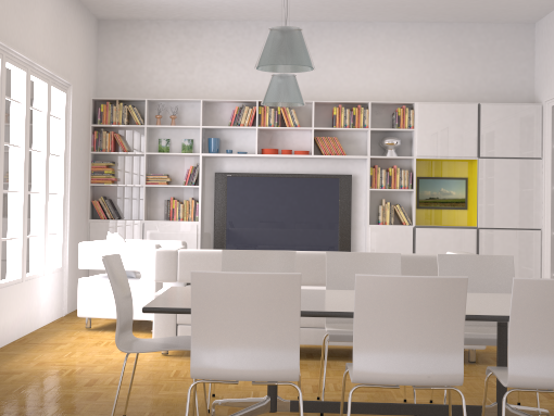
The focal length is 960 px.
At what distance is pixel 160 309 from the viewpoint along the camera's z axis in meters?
4.53

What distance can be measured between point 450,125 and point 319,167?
1.62 m

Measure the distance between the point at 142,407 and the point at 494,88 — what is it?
750cm

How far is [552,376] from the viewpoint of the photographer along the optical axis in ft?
13.6

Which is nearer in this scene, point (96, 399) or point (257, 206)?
point (96, 399)

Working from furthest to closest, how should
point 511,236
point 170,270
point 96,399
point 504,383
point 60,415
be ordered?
point 511,236, point 170,270, point 96,399, point 60,415, point 504,383

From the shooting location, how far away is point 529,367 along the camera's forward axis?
4171 mm

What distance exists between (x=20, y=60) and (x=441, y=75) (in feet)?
18.2

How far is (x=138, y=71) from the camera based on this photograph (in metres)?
11.8

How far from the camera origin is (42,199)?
9317 millimetres

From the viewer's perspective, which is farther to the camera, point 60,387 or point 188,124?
point 188,124

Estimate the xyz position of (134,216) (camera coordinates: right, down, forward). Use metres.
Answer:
(-1.75, 0.11, 11.76)

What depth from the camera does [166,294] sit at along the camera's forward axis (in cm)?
517

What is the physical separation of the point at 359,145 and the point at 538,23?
2.60 meters

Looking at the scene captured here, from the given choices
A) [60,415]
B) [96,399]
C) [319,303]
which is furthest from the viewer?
[96,399]

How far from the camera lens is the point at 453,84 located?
11.8 meters

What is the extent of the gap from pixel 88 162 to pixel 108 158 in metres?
0.39

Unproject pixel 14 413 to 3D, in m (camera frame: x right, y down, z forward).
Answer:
(-1.50, 1.17, 5.48)

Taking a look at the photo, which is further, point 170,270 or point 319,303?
point 170,270

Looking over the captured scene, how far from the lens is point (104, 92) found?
466 inches

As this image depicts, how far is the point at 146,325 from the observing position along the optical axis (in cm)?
963

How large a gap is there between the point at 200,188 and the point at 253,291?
7441 millimetres

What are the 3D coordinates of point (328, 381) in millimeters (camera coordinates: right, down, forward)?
(355, 1204, 6751)
